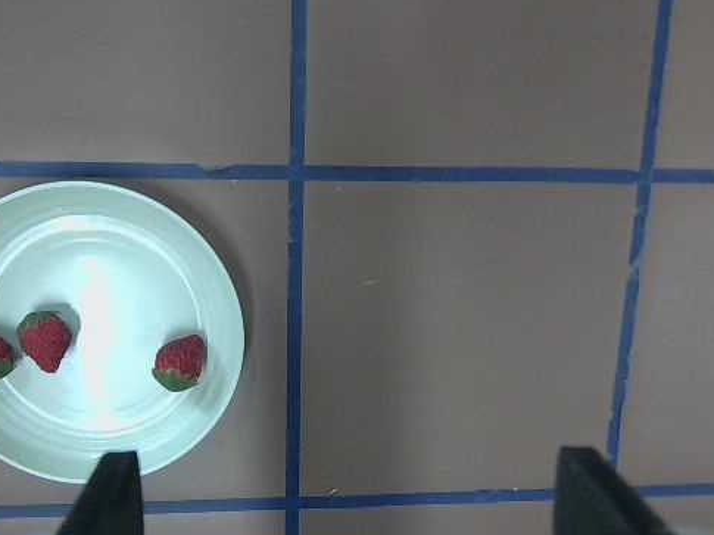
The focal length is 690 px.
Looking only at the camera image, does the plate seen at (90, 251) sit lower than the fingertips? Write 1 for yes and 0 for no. 0.
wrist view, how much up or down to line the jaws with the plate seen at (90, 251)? Around 0.9 cm up, I think.
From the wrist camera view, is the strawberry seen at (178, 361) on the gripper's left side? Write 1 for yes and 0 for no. 1
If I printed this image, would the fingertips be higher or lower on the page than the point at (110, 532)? In the image, the fingertips appear higher than the point at (110, 532).
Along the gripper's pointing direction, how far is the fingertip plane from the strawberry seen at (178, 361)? 26.7 cm.
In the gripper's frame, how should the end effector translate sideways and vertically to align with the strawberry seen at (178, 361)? Move 9.2 cm left and 5.8 cm down.
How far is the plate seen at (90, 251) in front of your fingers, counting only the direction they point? Still 28.6 cm.
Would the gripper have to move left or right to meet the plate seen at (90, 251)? Easy: left.
